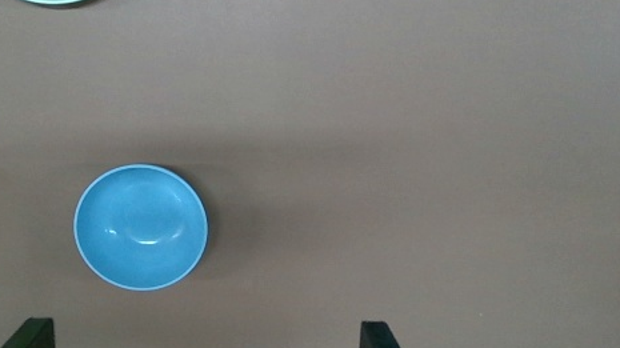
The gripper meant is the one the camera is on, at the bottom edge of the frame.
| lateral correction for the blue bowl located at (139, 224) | left |
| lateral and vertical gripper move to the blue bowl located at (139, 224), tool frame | 10.4 cm to the left, 7.0 cm down |
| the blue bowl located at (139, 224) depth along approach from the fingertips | 39.9 cm |
